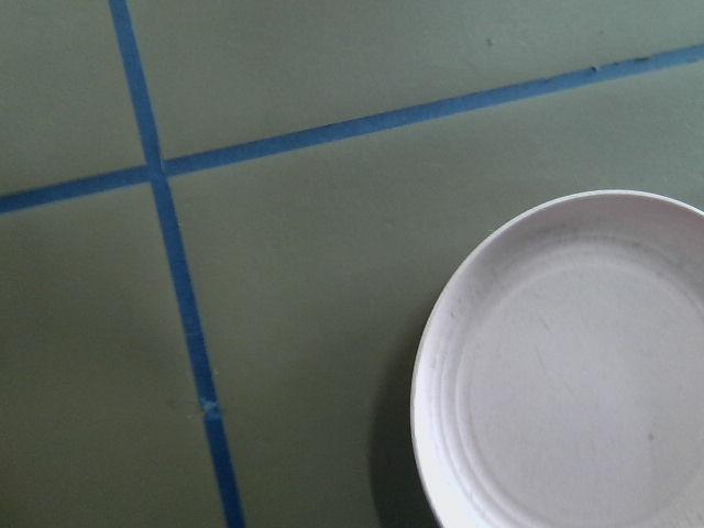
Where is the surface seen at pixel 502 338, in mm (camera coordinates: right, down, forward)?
(78, 37, 268)

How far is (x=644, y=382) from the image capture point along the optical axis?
0.904 ft

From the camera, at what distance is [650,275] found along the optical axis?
0.907 ft

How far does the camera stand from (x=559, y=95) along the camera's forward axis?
0.291 m

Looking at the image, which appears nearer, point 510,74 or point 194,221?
point 194,221

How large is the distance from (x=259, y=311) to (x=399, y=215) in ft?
0.297

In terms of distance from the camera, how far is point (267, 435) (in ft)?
0.856

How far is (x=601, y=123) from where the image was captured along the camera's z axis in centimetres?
29.2

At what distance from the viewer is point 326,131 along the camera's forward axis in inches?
10.83

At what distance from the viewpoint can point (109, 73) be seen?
26.6cm

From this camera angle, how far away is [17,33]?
0.263 m

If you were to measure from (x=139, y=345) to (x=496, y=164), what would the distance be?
0.213m

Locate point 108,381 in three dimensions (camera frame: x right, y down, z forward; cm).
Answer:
(-12.2, 5.7, 25.6)

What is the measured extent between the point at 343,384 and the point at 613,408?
145 millimetres

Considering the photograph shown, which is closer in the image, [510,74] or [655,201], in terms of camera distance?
[655,201]

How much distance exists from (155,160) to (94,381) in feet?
0.381

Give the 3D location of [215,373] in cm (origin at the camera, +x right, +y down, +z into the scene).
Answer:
(-7.0, 5.4, 26.1)

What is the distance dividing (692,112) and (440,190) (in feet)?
0.528

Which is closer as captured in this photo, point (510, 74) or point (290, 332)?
point (290, 332)

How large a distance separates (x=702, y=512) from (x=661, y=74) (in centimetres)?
24.4

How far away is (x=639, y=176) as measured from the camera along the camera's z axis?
0.963 feet
